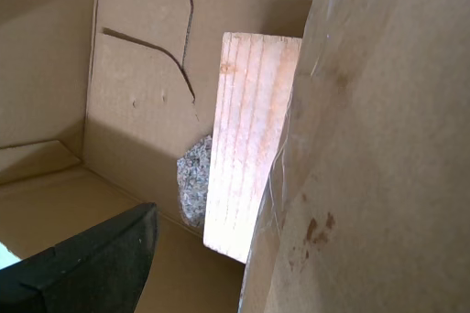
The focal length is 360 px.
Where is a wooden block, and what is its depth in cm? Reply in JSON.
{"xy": [259, 63], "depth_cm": 17.5}
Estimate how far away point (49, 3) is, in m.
0.249
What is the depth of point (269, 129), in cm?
17.8
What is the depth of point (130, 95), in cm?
27.6
